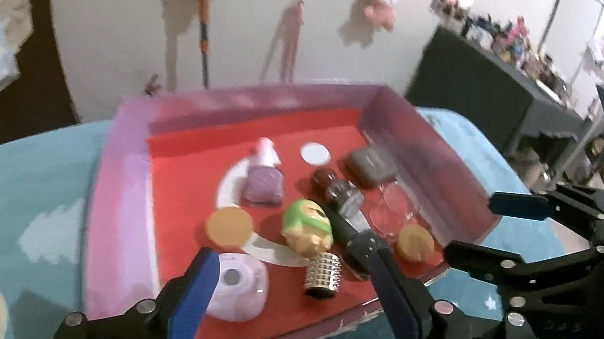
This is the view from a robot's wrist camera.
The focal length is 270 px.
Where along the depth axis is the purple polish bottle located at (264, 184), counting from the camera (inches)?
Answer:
The camera is 9.4 inches from the purple polish bottle located at (264, 184).
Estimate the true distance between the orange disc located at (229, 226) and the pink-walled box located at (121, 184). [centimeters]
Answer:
It's about 10.2 centimeters.
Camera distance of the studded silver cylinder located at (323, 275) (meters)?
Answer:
I'd say 0.182 meters.
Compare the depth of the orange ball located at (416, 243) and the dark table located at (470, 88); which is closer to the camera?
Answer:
The orange ball, it seems.
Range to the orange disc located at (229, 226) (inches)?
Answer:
Somewhere near 8.2 inches.
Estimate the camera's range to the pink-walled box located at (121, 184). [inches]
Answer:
I'd estimate 7.8 inches.
